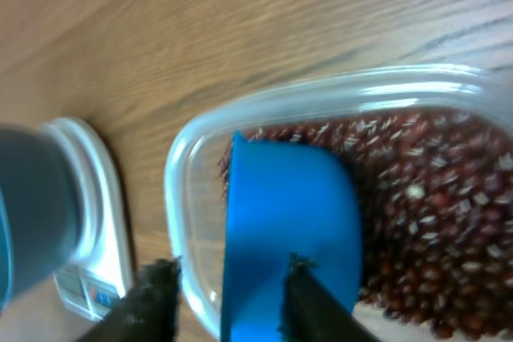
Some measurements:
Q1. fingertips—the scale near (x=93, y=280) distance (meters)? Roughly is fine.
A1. It measures 0.31 m.

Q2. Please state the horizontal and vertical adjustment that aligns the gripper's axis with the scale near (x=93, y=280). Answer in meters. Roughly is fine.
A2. Go 0.15 m to the left and 0.19 m down.

